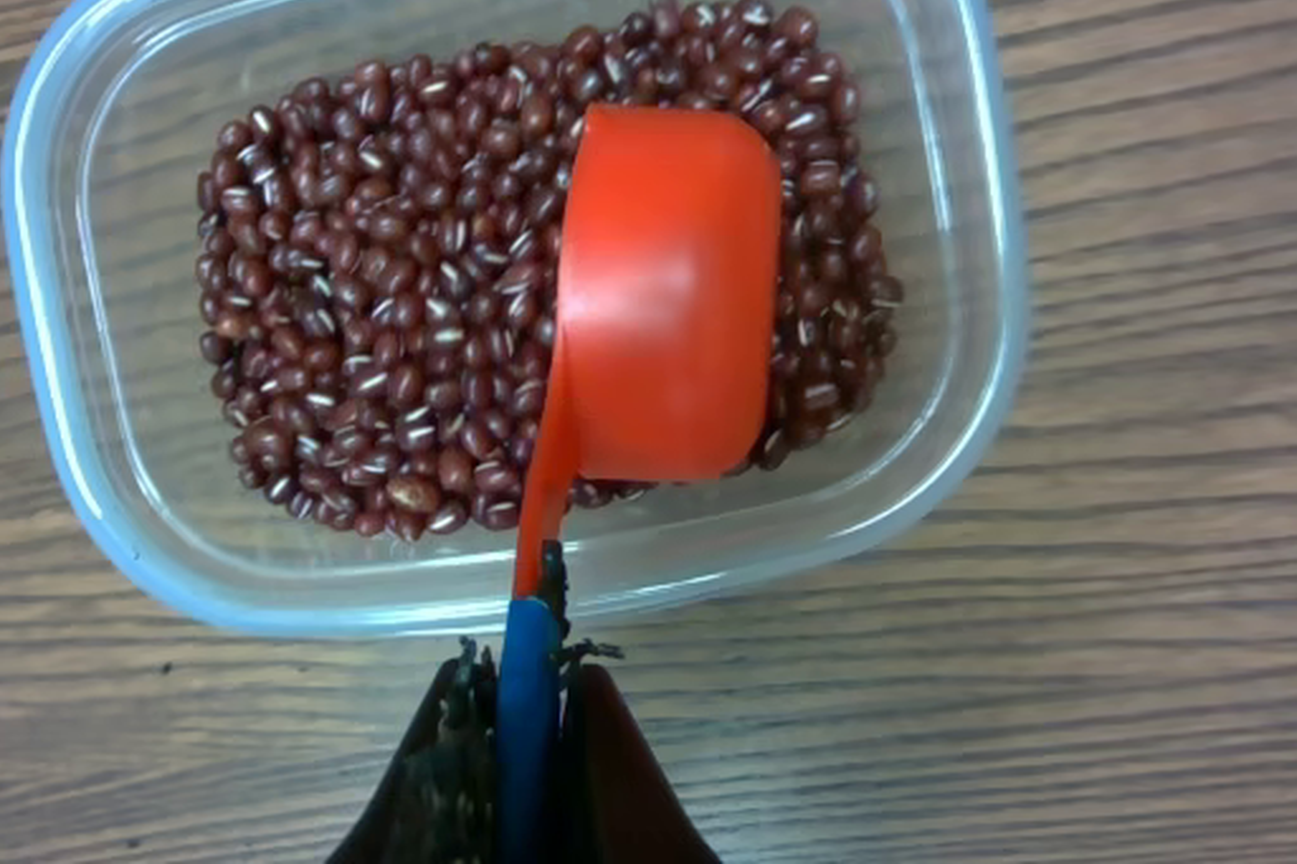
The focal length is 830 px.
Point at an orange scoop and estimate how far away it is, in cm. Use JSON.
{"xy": [672, 226], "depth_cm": 10.8}
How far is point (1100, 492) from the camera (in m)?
0.188
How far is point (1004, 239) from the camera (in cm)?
11.9
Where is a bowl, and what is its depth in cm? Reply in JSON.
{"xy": [330, 589], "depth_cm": 13.9}
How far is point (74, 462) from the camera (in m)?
0.136
